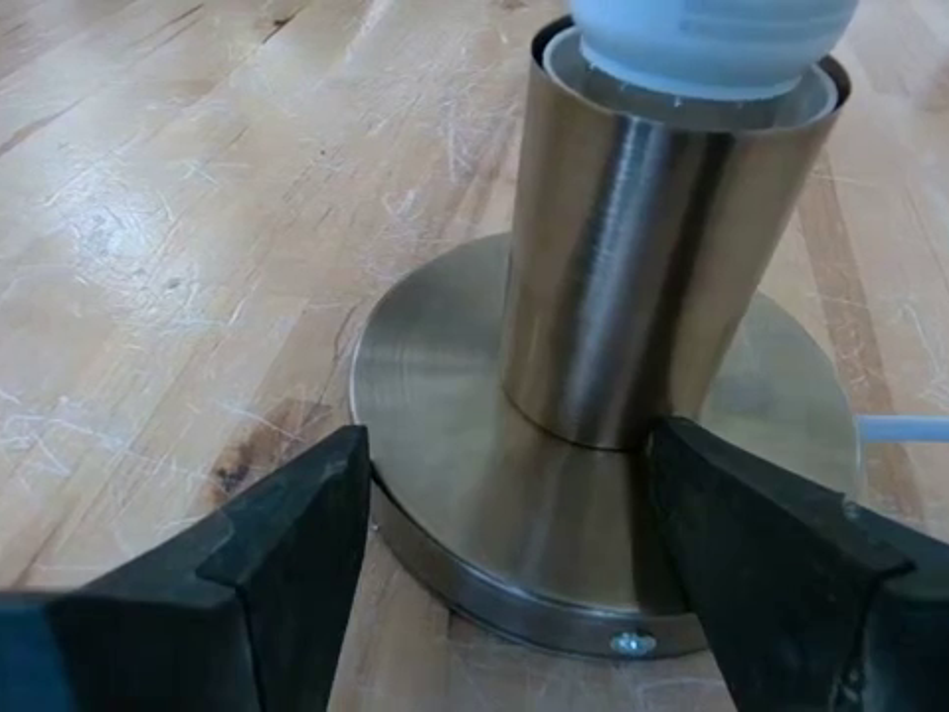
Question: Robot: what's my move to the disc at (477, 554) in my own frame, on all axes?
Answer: 0.3 inches to the left / 0.2 inches down / 0.7 inches back

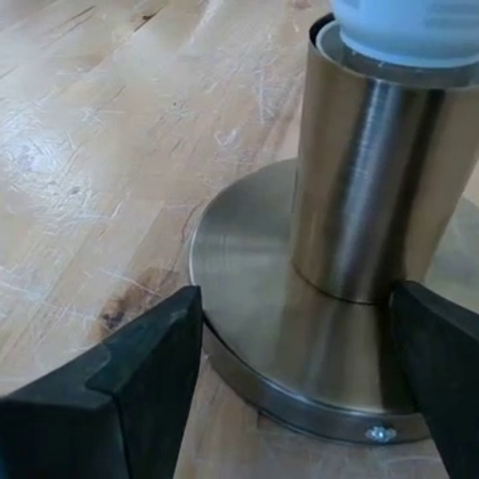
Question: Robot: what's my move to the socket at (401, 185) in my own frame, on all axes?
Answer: 0.7 inches to the right / 1.4 inches up / 0.5 inches back

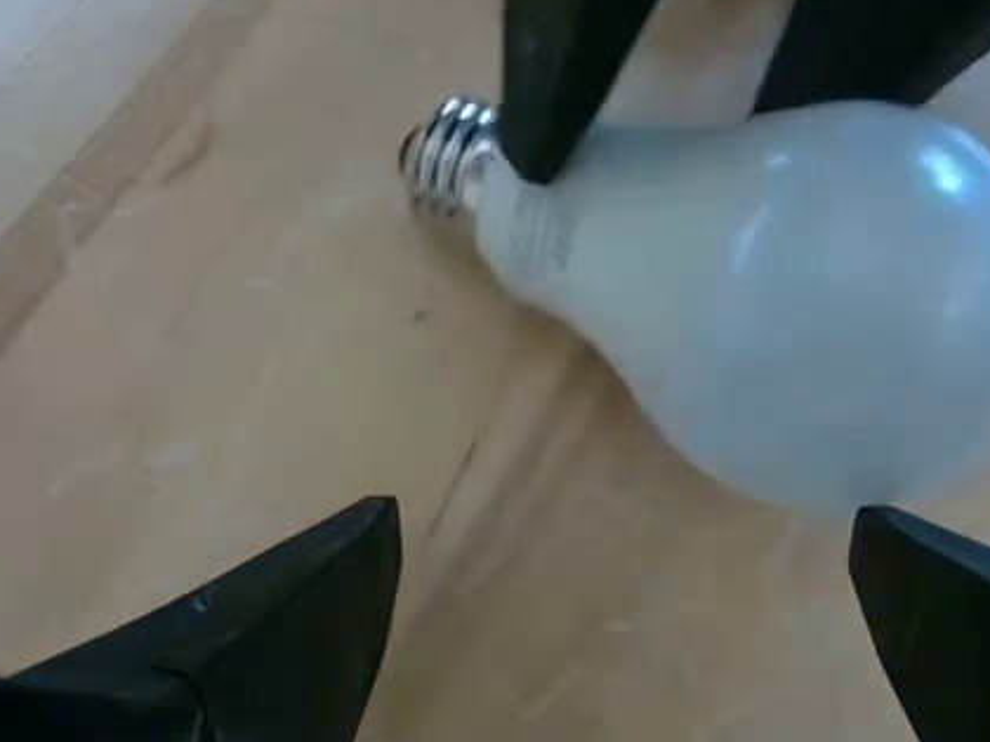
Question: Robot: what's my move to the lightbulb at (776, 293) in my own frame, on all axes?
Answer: 0.8 inches to the right / 1.4 inches up / 0.1 inches back

